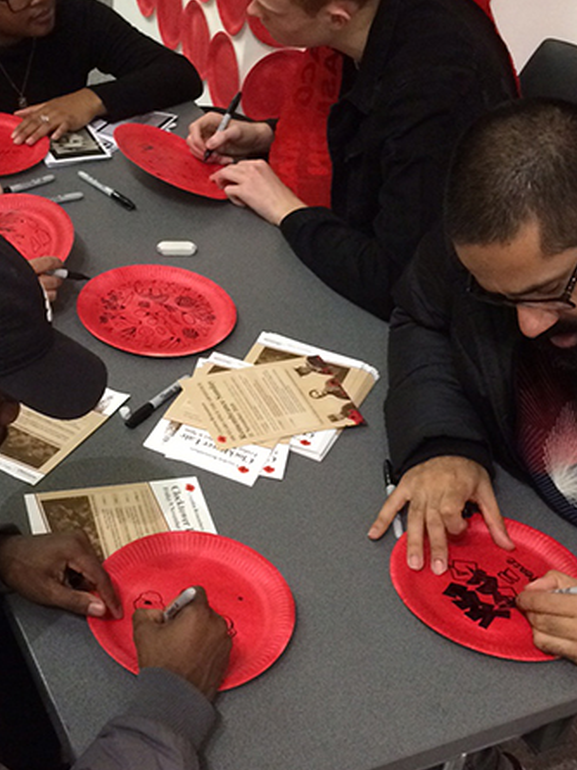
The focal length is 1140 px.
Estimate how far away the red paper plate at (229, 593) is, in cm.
142.1
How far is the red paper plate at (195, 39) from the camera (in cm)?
368.2
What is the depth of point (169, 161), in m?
2.28
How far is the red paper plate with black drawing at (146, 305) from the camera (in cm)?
189.2
